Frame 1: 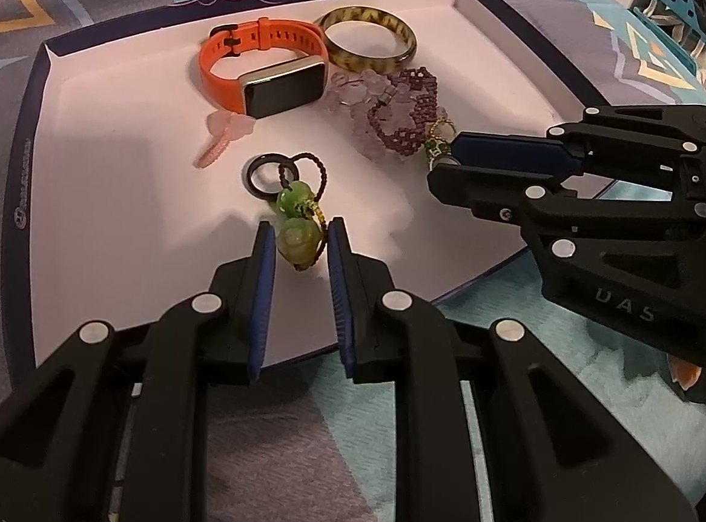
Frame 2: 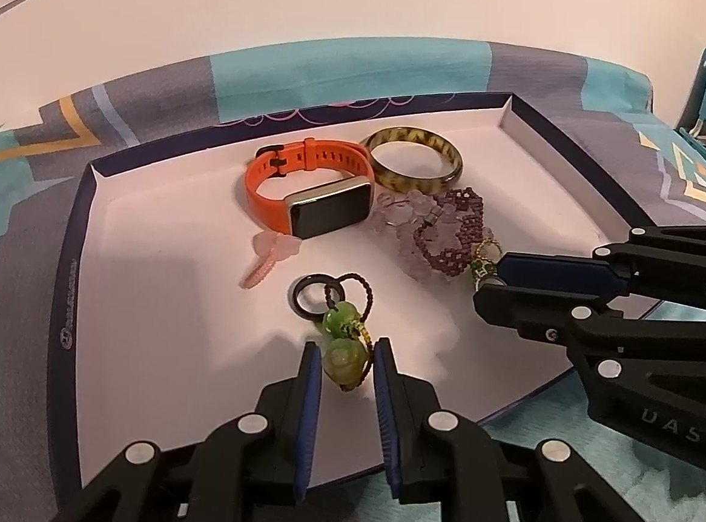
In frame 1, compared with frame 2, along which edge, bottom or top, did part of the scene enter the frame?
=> bottom
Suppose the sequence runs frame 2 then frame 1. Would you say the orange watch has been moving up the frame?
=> yes
